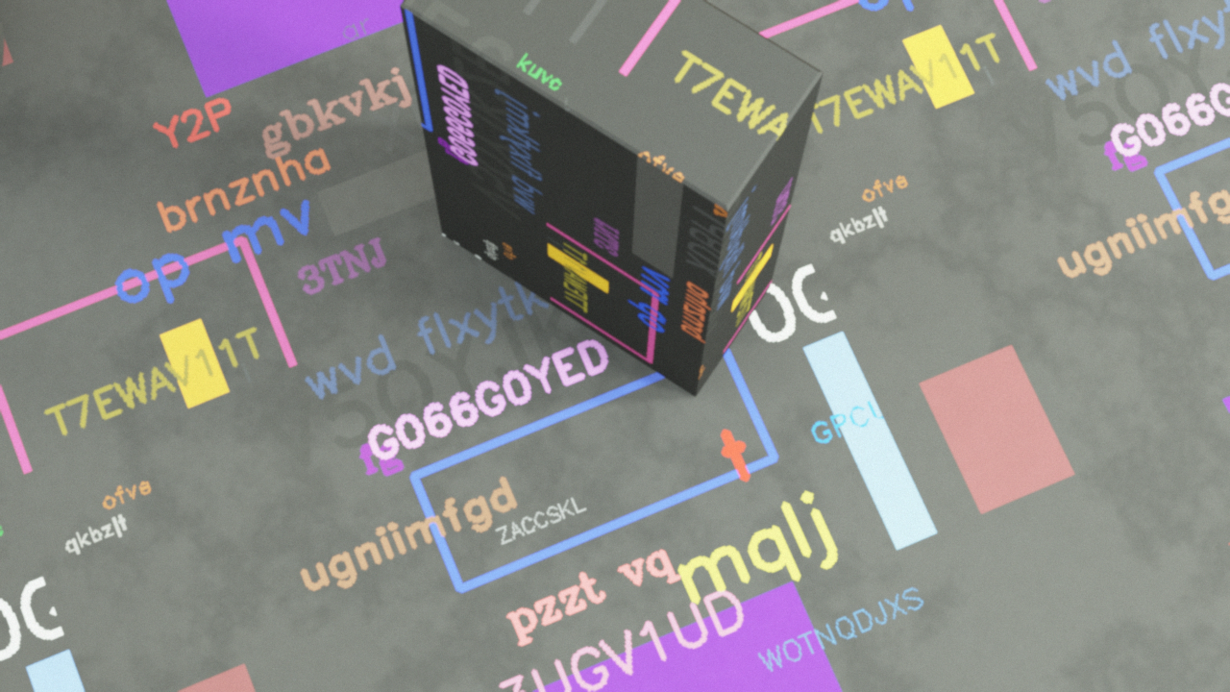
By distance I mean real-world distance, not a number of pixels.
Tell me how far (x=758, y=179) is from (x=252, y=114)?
22.3 cm

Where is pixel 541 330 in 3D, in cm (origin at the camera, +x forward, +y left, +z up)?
(70.1, 2.2, 0.5)

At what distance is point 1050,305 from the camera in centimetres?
70.5

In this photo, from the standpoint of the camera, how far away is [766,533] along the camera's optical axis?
2.249 ft

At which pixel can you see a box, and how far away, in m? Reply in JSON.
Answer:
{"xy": [616, 160], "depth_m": 0.551}

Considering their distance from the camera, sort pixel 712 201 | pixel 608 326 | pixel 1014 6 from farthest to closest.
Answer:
pixel 1014 6 > pixel 608 326 > pixel 712 201

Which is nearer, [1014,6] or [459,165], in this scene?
[459,165]

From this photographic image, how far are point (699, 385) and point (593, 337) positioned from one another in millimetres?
37

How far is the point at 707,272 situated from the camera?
0.584 m

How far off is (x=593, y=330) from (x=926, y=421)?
101 millimetres

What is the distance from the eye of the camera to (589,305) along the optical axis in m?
0.677

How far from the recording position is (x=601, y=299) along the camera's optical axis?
0.664 meters

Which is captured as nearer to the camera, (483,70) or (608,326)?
(483,70)

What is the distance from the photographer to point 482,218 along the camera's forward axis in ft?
2.183

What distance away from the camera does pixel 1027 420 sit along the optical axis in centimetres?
69.6

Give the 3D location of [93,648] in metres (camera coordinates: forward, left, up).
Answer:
(0.674, 0.148, -0.086)

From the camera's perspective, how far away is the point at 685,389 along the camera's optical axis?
0.695 metres

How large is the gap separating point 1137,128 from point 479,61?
0.256 metres
